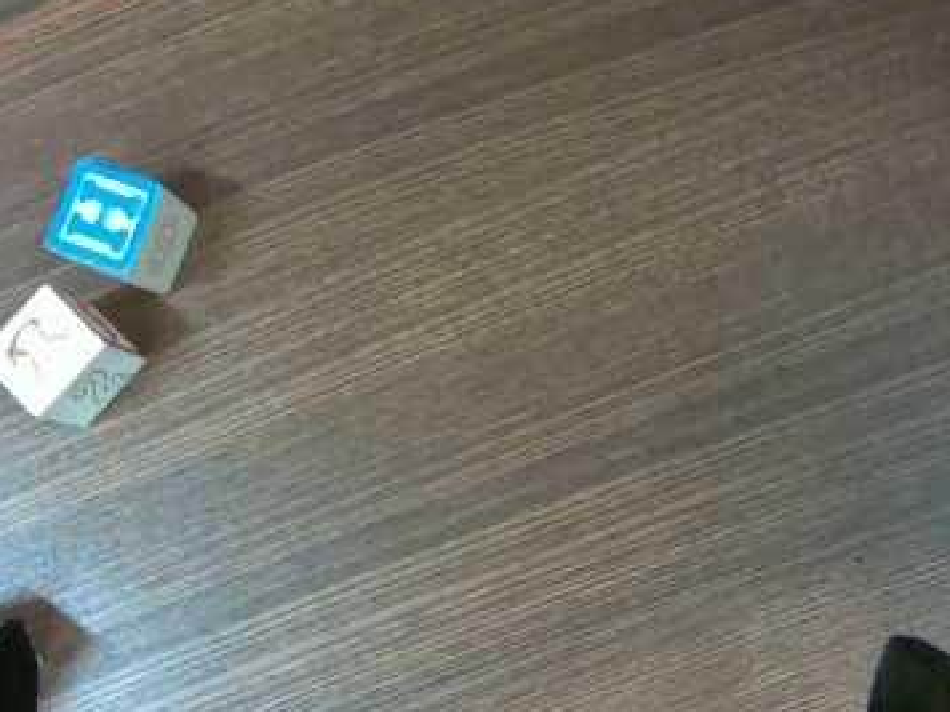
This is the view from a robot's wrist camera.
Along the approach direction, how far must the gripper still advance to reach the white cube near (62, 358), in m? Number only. 0.163
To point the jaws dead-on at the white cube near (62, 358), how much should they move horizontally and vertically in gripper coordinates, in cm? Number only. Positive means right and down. [-11.8, 3.6]
